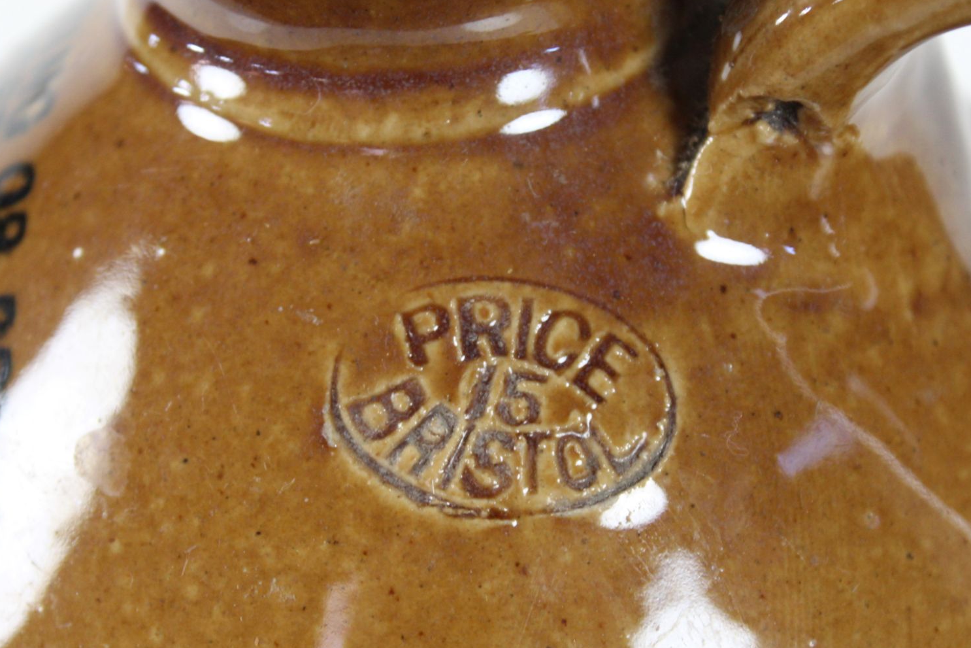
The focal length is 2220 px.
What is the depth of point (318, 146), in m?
0.19
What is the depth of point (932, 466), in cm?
18.7
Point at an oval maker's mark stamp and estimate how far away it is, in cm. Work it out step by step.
Location: (502, 401)
Edges: (329, 391), (675, 411)
Apparent size = √((675 − 329)² + (411 − 391)²) = 347 px
True size ≈ 2.8 cm
Depth = focal length × true size ÷ apparent size = 2220 × 2.8 ÷ 347 = 17.9 cm
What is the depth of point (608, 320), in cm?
18.1
